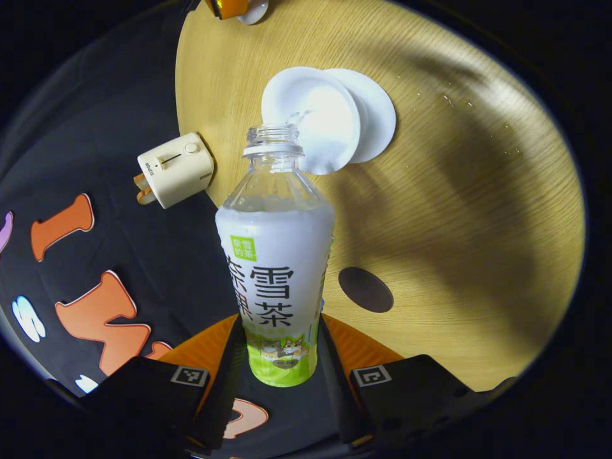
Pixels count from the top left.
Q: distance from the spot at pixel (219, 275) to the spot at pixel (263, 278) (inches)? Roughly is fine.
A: 19in
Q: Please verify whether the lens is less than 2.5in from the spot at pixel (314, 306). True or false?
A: false
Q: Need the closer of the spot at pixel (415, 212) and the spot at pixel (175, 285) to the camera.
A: the spot at pixel (415, 212)
